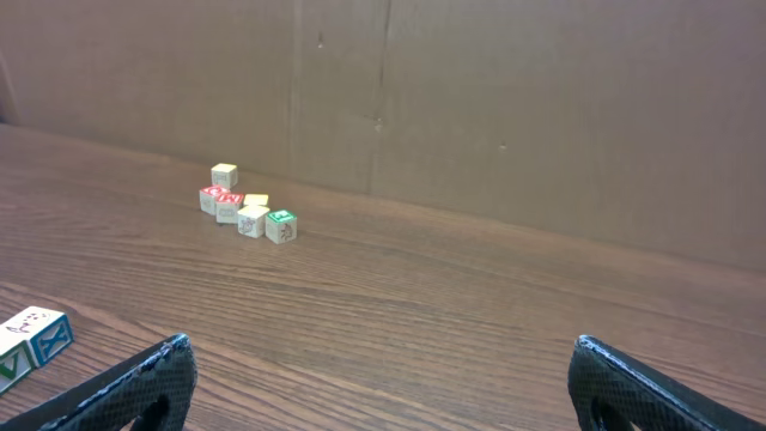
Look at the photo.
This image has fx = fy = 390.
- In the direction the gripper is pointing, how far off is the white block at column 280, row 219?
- 35.8 cm.
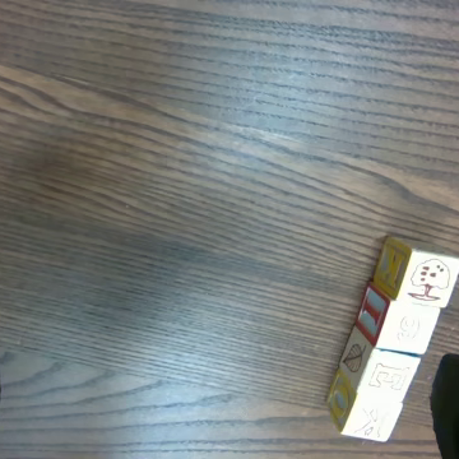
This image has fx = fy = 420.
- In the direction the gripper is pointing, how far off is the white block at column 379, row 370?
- 10.6 cm.
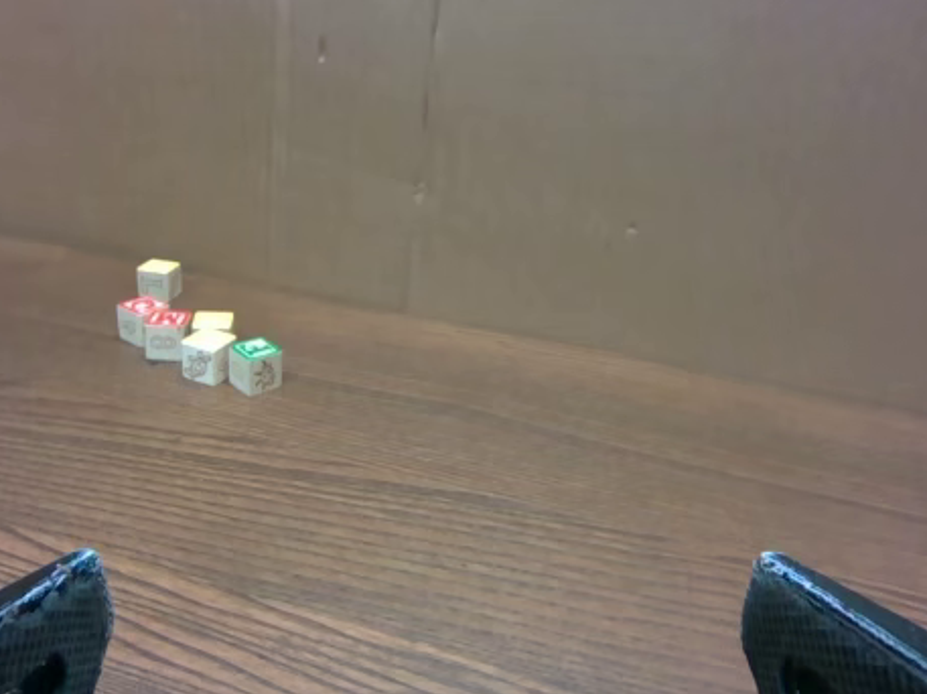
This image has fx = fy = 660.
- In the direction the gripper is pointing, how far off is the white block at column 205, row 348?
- 36.6 cm.
